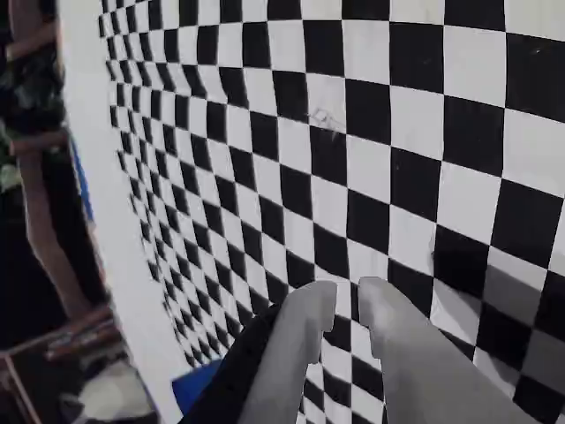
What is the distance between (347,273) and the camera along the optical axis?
0.19m

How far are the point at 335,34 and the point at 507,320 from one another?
4.27 inches

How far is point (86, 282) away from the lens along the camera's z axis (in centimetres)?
78.2

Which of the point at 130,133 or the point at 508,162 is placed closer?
the point at 508,162

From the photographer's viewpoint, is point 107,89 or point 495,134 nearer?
point 495,134

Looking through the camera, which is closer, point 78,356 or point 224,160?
point 224,160

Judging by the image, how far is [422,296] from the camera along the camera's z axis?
162 mm

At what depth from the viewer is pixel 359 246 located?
17.9cm

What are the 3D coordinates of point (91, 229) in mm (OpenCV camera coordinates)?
(-304, 27, 586)

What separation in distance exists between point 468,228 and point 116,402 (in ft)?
4.28

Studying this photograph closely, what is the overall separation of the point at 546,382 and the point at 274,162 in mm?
140

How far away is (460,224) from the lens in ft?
0.46

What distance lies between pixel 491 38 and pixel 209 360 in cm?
33.9

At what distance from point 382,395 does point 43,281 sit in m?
1.11

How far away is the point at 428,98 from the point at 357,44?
32 mm

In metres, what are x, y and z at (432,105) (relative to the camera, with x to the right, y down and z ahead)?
(0.033, -0.030, 0.135)

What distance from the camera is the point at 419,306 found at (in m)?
0.16

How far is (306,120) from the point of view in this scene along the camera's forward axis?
0.589 ft

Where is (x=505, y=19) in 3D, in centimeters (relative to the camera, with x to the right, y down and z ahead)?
(4.8, -4.8, 10.7)

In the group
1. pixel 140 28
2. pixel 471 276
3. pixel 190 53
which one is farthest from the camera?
pixel 140 28

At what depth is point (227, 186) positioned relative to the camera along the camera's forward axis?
24.4cm

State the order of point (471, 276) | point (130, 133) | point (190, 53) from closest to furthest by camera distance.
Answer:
1. point (471, 276)
2. point (190, 53)
3. point (130, 133)

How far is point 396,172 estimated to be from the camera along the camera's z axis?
0.15 metres
